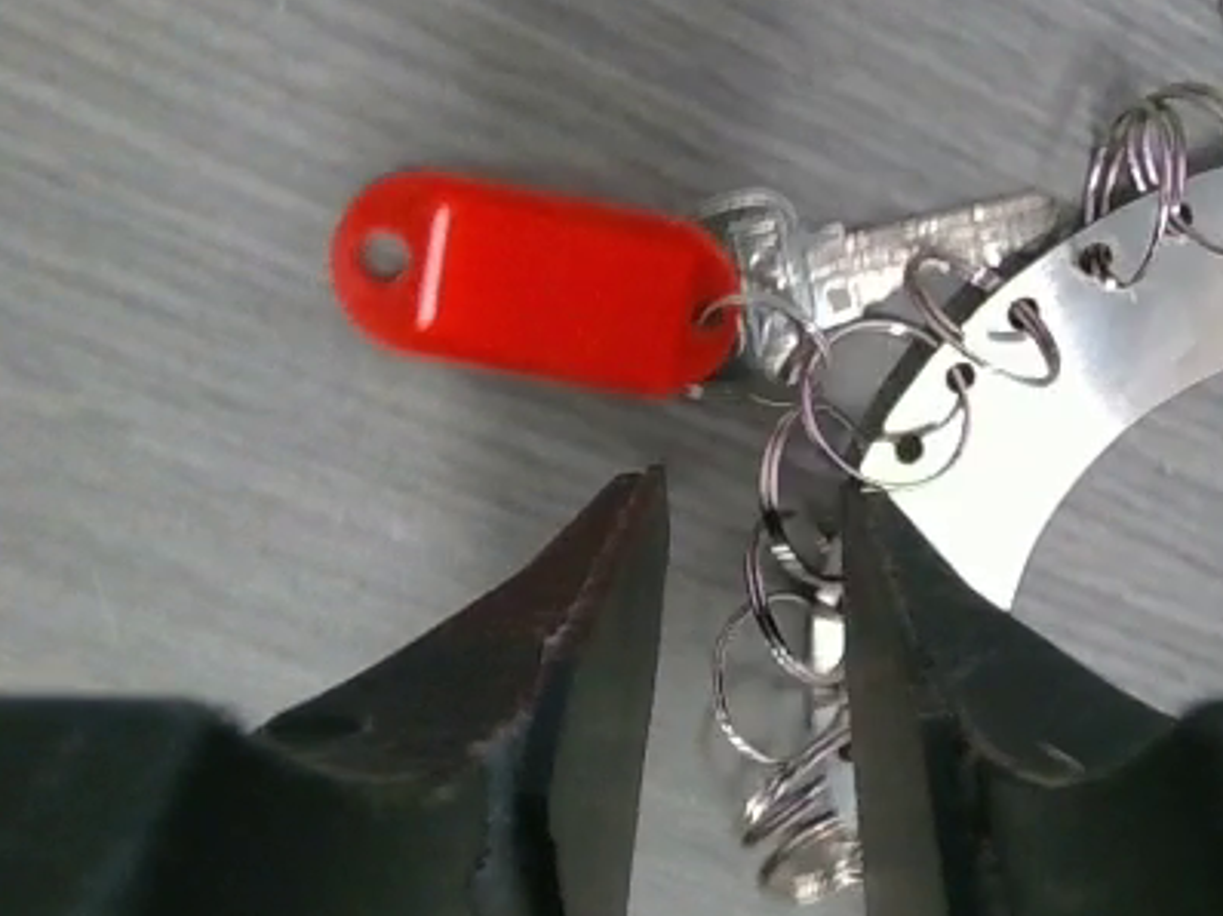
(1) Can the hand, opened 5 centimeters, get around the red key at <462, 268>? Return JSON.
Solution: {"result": true}
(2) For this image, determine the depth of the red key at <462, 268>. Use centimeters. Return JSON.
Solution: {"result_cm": 14}
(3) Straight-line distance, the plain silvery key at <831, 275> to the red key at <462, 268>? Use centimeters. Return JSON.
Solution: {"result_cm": 4}
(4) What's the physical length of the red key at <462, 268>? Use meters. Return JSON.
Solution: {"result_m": 0.05}
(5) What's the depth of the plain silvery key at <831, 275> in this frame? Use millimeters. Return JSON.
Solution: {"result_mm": 151}
